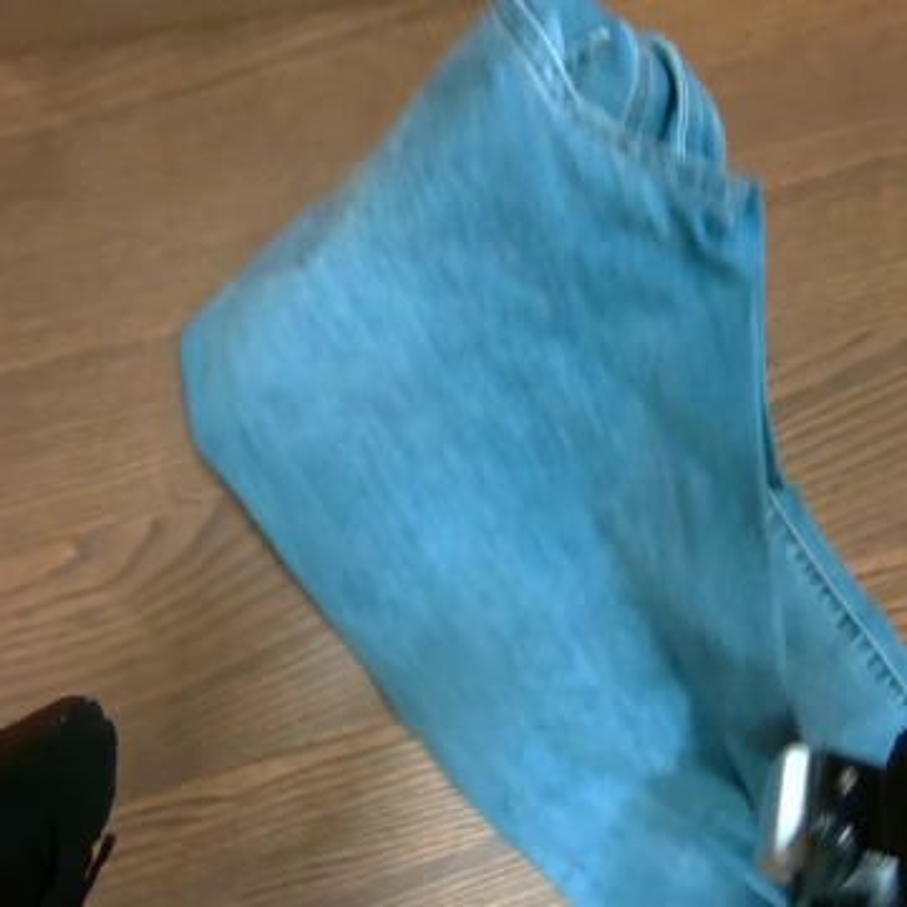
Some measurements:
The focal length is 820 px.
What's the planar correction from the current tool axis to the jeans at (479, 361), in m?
Left: 0.013 metres and down: 0.065 metres.
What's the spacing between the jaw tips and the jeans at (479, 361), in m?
~0.321 metres.
